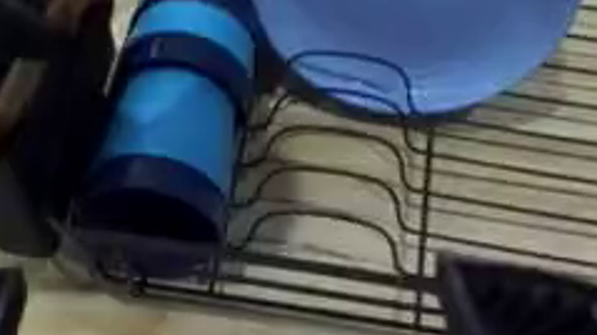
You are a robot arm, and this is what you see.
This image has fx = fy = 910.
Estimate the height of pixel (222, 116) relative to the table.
Relative to the table, the height of pixel (222, 116) is 7.5 centimeters.
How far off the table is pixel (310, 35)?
Pixel (310, 35) is 5.5 centimeters above the table.
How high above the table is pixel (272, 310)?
Pixel (272, 310) is 0.0 centimeters above the table.
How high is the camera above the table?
The lens's height over the table is 45.8 centimeters.
